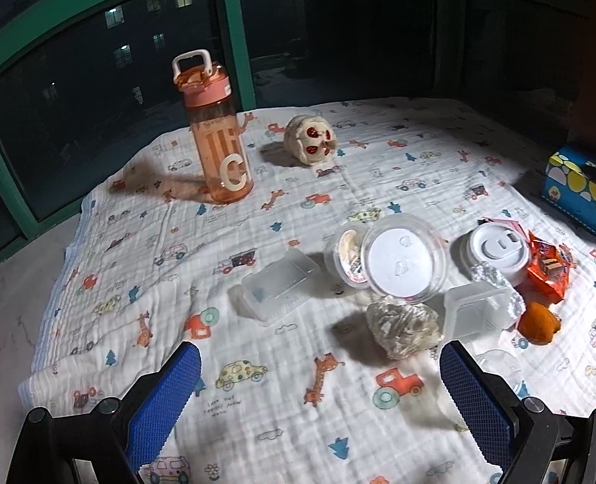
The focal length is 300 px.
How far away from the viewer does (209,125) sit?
37.6 centimetres

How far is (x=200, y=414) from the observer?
0.724ft

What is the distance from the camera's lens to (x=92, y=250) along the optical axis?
0.424 m

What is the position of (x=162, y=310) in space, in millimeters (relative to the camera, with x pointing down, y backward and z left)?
(77, -315, 160)

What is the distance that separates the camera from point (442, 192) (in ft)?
1.367

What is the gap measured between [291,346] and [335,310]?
58 mm

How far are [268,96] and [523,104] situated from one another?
2.211ft

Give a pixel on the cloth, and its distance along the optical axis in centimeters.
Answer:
(299,453), 18.9 centimeters

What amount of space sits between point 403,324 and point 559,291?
197 millimetres

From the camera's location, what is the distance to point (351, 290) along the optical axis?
1.000 feet

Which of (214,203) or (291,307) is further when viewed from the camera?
(214,203)

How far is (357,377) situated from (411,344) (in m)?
0.056

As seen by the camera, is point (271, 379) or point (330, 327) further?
point (330, 327)

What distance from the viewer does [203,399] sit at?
232 mm

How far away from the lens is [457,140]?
0.553 metres

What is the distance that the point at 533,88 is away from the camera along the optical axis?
507 millimetres

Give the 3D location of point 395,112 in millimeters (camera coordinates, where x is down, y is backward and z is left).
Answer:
(-331, -666, -240)

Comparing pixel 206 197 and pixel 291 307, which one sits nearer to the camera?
pixel 291 307
